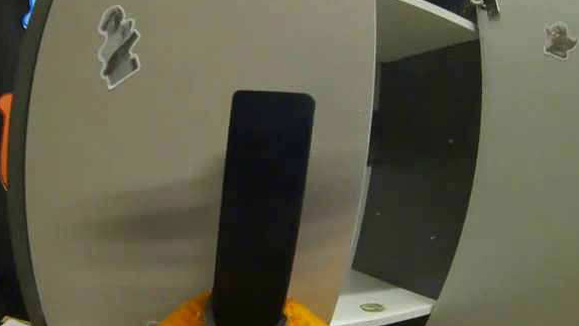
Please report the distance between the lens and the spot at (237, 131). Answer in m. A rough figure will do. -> 0.11m from the camera.
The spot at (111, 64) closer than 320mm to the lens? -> yes
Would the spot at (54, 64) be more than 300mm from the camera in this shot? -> no
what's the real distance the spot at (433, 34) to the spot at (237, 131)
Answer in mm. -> Around 385mm, point to point.
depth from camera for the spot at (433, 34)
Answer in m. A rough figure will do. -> 0.37m from the camera.
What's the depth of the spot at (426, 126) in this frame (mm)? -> Roughly 467mm.
